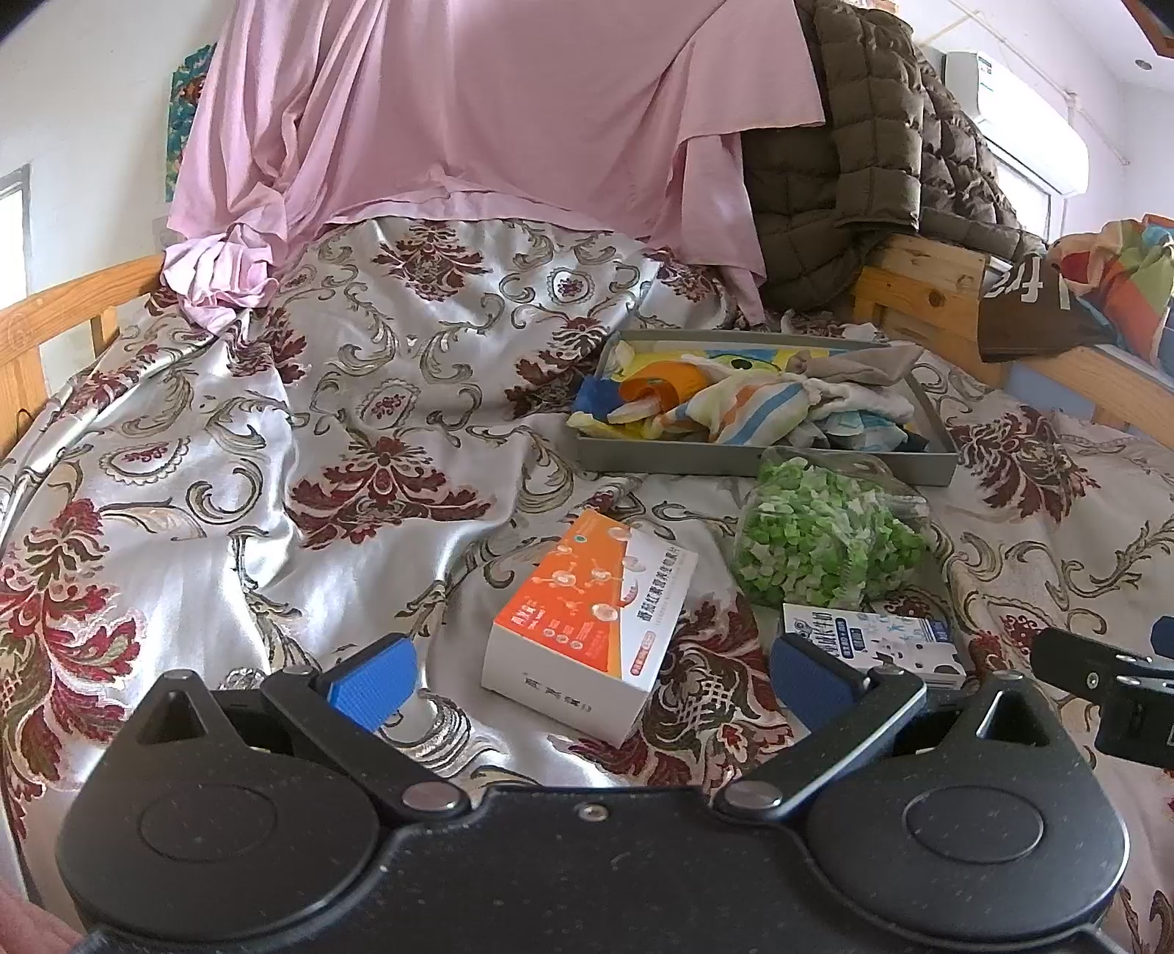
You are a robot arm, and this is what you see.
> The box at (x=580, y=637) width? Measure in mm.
74 mm
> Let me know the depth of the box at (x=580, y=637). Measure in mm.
241 mm
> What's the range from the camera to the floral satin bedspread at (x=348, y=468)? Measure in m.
0.405 m
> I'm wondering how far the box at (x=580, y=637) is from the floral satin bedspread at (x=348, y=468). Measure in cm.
26.5 cm
